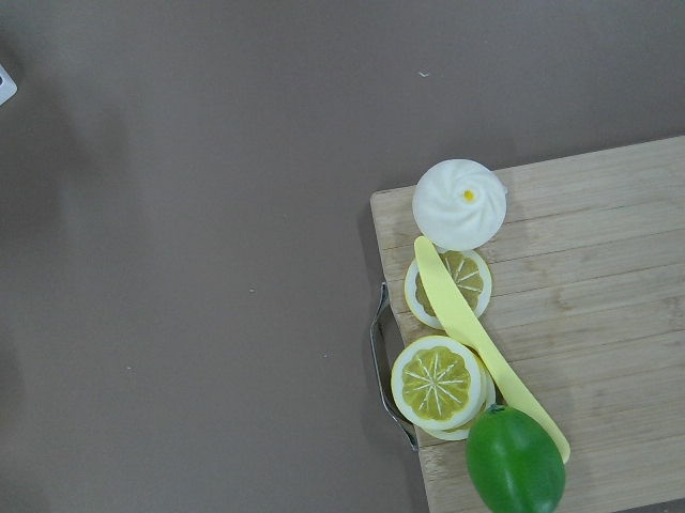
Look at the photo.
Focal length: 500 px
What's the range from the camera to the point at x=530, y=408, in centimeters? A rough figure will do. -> 33 centimeters
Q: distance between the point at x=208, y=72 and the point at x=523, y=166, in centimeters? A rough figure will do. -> 24 centimeters
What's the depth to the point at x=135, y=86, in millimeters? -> 371 millimeters
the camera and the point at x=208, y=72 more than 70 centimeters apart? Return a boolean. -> false
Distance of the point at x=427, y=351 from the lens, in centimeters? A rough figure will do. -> 32 centimeters
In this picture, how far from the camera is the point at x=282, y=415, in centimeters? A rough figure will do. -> 35 centimeters
